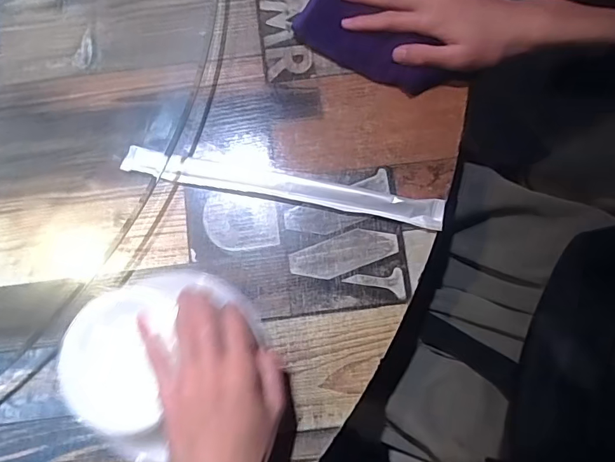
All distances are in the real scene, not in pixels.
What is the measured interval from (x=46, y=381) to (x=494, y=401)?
45.4 centimetres

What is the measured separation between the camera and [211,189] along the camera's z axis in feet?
1.43

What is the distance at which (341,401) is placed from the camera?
1.338 feet

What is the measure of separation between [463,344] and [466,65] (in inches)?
12.03

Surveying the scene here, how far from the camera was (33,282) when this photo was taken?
0.43m

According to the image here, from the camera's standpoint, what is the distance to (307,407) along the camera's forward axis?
0.41m

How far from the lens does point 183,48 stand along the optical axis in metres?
0.47

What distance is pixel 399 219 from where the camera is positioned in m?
0.43

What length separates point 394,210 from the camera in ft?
1.42

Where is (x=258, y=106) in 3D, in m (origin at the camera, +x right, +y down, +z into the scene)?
(-0.050, -0.126, 0.457)

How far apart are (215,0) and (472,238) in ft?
1.34

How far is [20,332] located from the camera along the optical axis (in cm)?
41.9

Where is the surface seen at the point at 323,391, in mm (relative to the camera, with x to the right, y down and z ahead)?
(14, 146, 409)

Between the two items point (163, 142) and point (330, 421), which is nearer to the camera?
point (330, 421)

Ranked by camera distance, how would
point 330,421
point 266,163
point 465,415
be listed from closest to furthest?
point 330,421 → point 266,163 → point 465,415

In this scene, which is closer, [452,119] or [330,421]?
[330,421]

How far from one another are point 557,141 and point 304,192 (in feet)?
3.19

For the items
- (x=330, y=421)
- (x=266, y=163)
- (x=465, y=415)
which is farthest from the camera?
(x=465, y=415)

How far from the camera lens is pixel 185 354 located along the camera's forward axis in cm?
33.3

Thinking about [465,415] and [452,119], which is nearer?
[452,119]

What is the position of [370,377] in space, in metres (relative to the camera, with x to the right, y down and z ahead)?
(0.058, 0.134, 0.411)

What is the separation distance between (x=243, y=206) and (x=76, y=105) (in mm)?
203

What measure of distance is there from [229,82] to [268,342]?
0.872ft
